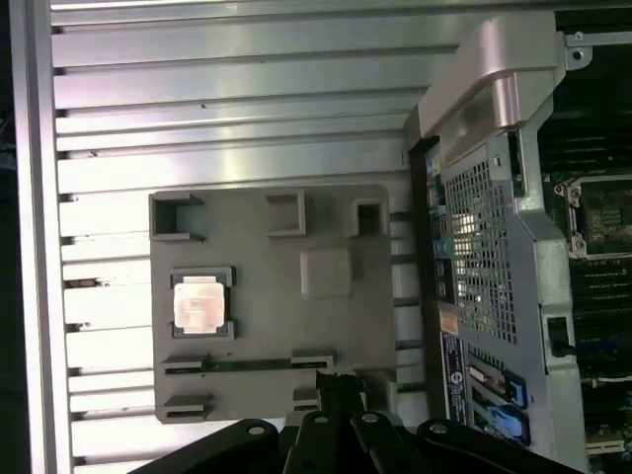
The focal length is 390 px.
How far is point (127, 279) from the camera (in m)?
0.357
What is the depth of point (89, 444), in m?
0.350
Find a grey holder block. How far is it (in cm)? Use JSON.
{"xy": [170, 226], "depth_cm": 34.0}
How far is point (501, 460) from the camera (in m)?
0.099
